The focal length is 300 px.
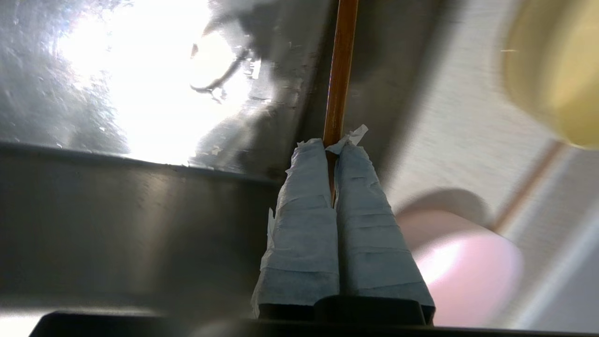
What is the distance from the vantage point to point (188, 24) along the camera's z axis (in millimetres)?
333

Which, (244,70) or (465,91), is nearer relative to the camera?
(465,91)

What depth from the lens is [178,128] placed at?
1.234 ft

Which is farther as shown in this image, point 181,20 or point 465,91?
point 181,20

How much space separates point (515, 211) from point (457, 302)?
0.10 metres

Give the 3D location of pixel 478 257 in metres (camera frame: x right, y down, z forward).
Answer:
(0.157, 0.077, 0.265)

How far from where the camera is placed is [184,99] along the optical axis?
0.37 m

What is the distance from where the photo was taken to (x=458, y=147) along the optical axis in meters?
0.23

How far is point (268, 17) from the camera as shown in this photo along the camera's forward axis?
353mm

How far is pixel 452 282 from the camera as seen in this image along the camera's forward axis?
0.896ft

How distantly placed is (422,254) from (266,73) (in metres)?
0.27

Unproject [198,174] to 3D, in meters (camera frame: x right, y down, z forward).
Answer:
(-0.130, 0.006, 0.390)

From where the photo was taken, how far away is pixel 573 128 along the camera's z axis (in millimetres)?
199

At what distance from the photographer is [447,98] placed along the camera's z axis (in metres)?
0.20

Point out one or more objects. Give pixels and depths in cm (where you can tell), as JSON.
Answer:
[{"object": "thin brown chopstick", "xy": [339, 70]}, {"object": "yellow-green bowl", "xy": [556, 70]}, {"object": "pink bowl", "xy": [463, 261], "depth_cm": 27.1}]

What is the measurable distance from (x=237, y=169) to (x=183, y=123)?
89mm

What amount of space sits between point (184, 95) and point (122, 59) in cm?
7.4

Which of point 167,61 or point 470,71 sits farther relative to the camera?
point 167,61
